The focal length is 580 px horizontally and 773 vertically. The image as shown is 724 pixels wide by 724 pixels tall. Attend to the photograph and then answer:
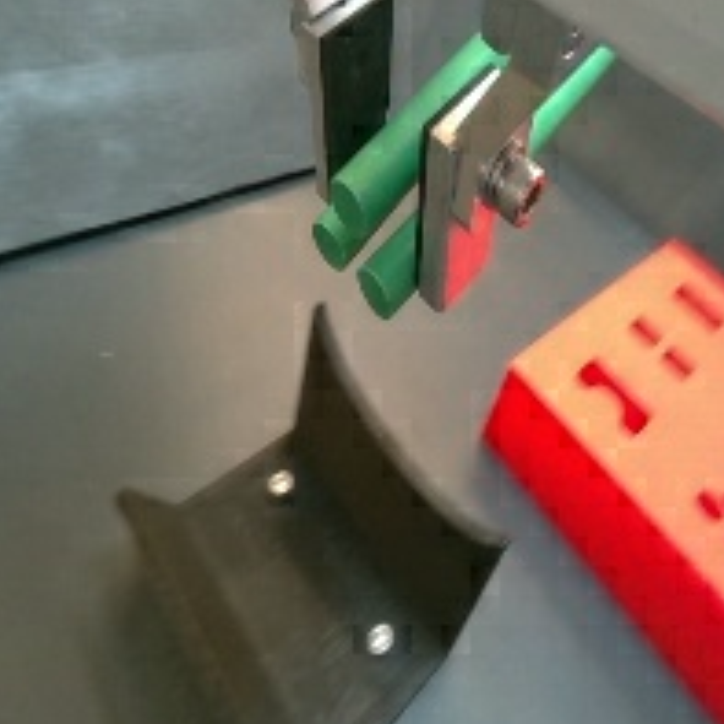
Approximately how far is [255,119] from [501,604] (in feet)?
1.04

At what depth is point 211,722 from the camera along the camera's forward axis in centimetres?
23.6

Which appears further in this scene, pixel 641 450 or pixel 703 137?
pixel 703 137

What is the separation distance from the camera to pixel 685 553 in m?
0.28

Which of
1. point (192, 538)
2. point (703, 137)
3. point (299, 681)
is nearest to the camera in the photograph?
point (299, 681)

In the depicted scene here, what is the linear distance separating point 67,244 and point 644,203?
0.51 meters

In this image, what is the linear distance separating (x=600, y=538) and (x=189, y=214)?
0.31 meters

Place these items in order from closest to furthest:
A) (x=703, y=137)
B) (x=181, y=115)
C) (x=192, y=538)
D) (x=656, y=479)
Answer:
1. (x=192, y=538)
2. (x=656, y=479)
3. (x=181, y=115)
4. (x=703, y=137)

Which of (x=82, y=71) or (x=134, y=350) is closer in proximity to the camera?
(x=134, y=350)

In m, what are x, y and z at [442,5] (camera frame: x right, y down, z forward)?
(0.085, -0.281, 0.587)

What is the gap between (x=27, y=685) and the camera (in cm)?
22.8

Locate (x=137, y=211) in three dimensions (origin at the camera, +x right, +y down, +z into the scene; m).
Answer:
(-0.152, -0.077, 0.387)

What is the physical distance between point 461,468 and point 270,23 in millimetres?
308

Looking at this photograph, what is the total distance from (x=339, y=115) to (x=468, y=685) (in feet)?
0.71

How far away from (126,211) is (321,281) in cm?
13.5

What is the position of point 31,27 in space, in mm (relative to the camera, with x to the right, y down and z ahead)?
(-207, -157, 352)

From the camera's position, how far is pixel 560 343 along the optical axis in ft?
1.14

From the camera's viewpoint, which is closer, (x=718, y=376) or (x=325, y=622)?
(x=325, y=622)

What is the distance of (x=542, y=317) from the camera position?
0.45m

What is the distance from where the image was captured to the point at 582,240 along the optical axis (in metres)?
0.53

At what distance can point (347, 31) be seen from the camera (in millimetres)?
124

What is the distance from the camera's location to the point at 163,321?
349 mm

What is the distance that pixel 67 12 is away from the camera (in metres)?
0.36
